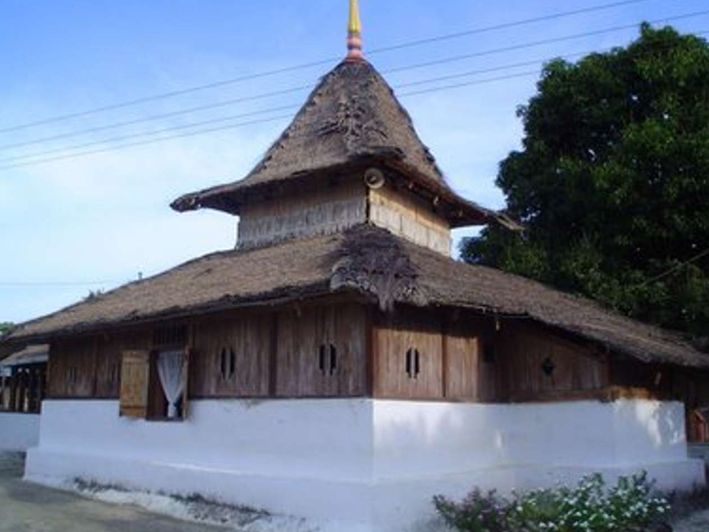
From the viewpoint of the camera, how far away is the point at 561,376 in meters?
13.2

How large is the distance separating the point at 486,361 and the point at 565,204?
845cm

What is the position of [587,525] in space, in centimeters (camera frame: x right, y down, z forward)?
(256, 284, 885)

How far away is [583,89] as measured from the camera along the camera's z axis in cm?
2134

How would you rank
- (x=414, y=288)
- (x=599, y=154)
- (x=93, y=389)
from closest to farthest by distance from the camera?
(x=414, y=288)
(x=93, y=389)
(x=599, y=154)

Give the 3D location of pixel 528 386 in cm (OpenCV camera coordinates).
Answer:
(292, 203, 1353)

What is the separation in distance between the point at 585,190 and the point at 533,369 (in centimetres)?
779

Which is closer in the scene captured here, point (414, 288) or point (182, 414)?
point (414, 288)

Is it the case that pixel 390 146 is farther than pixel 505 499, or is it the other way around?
pixel 390 146

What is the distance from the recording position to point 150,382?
46.5ft

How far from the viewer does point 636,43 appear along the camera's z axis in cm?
2079

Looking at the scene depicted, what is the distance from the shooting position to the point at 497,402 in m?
13.4

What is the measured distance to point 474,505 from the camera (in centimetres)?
921

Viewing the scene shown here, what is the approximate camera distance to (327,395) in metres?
11.3

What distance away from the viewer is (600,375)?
41.7ft

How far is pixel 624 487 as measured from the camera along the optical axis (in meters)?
10.2

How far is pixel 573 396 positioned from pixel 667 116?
9.05 m

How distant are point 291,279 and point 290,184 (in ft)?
15.4

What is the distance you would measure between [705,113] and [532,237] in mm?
5256

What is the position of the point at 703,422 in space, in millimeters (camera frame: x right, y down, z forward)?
(8098, 3640, 18726)

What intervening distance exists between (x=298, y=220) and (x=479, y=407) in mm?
5059

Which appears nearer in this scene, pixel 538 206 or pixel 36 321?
pixel 36 321

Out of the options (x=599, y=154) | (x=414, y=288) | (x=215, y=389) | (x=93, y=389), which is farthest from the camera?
(x=599, y=154)
